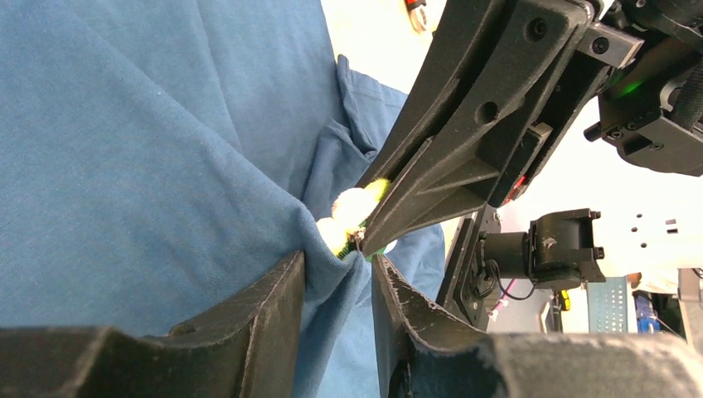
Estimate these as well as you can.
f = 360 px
Which is the closer of the two, the spot at (61, 113) or the spot at (275, 137)?
A: the spot at (275, 137)
B: the spot at (61, 113)
B
How much is the distance from the spot at (437, 121) to the spot at (61, 113)?
A: 158 mm
B: 299 mm
A
i need the depth for the spot at (437, 121)
A: 113 mm
B: 162 mm
B
Estimate how far the spot at (494, 161) lies from the spot at (453, 125) in the physical scene.
A: 40 mm
B: 25 mm
A
The spot at (453, 125) vs the spot at (566, 300), which is nearer the lens?
A: the spot at (453, 125)
B: the spot at (566, 300)
A
I want to know how far the spot at (379, 215) is from the camera.
A: 157 mm
B: 75 mm
A
